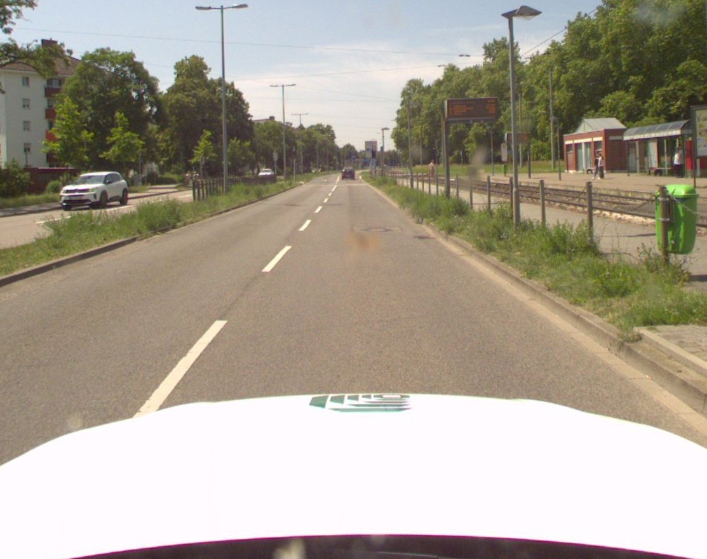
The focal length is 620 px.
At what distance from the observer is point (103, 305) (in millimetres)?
7097

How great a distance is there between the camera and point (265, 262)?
33.5 ft

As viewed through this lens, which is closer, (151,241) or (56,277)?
(56,277)

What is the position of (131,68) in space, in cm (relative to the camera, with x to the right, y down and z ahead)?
(-2162, -2005, 5708)

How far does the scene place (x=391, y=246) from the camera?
12.3m

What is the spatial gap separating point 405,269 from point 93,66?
2203 inches

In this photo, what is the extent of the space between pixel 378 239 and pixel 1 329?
858cm

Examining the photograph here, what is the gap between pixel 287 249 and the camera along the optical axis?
1188cm

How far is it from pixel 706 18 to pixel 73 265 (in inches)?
372

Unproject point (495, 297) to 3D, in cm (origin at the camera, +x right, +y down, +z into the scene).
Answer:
(163, 17, 724)

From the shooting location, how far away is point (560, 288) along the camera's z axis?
265 inches

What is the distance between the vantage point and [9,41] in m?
34.2

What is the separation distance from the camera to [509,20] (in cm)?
1031

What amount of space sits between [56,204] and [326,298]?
101 ft

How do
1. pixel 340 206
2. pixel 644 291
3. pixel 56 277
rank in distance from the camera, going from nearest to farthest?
pixel 644 291 < pixel 56 277 < pixel 340 206

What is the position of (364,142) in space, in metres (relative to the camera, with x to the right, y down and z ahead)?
(1.45, -16.89, 75.25)

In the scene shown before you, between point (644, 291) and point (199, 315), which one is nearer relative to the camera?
point (644, 291)

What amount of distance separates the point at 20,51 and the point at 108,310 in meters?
35.0

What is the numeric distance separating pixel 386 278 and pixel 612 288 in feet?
10.9

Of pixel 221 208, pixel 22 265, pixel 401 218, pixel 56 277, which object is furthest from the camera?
pixel 221 208

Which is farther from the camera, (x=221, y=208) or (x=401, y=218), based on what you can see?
(x=221, y=208)

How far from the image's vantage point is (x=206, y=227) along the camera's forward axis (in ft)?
56.1

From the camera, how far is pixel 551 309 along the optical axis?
6.52 metres
